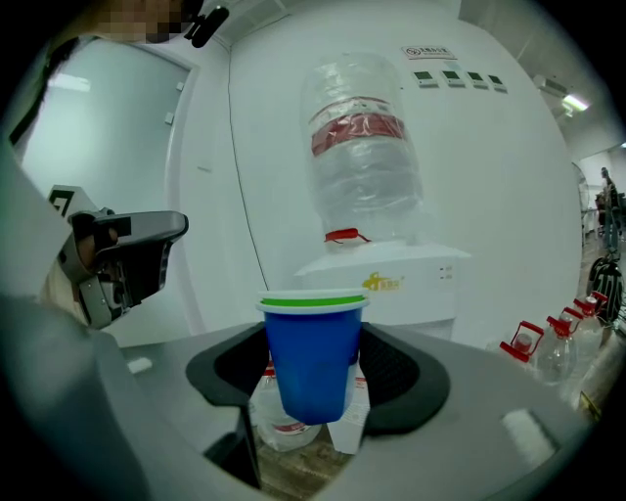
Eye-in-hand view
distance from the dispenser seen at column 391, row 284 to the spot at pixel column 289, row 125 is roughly 27.9 inches
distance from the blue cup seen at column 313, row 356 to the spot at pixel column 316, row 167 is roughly 12.6 inches
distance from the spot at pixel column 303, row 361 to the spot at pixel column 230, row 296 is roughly 34.0 inches
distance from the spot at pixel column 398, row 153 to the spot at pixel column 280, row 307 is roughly 12.2 inches
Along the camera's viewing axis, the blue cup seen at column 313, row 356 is 3.0 inches out.
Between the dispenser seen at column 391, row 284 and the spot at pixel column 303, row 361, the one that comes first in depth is the spot at pixel column 303, row 361.
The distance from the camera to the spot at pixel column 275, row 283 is 25.3 inches.
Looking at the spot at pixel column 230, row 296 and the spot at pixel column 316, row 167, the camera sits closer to the spot at pixel column 316, row 167.
